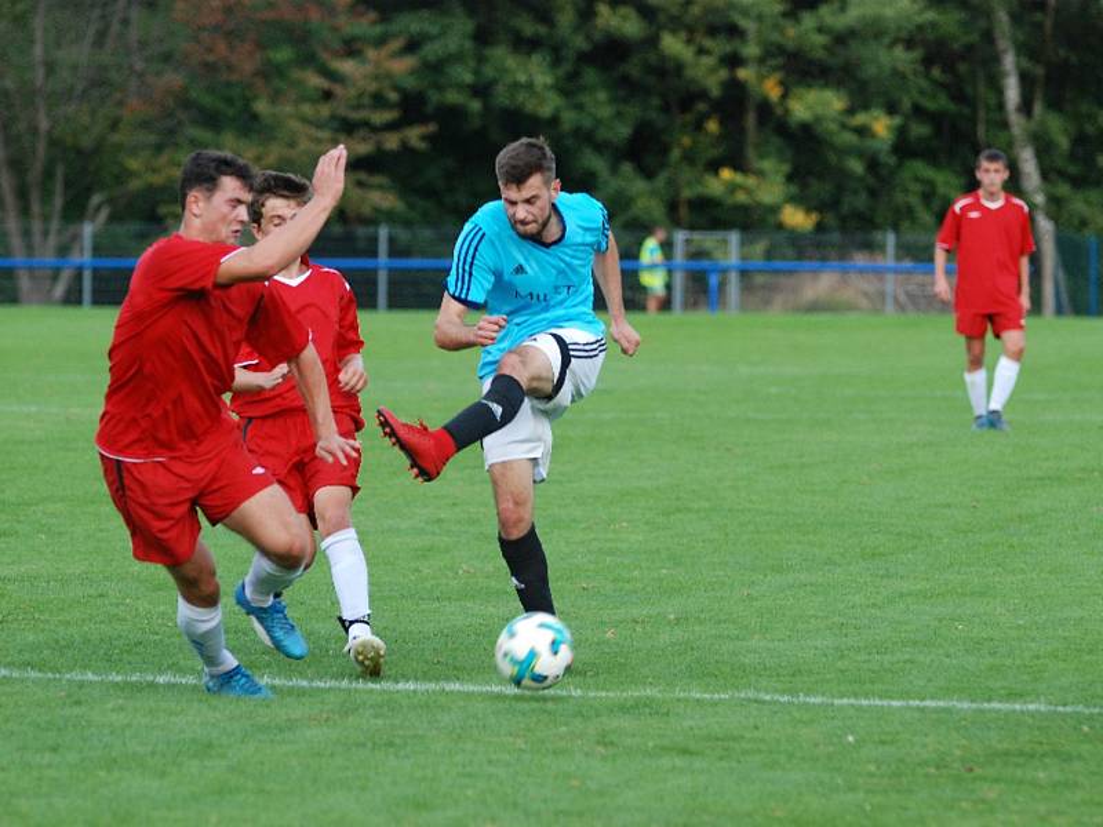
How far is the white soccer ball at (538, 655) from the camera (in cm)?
1298.4
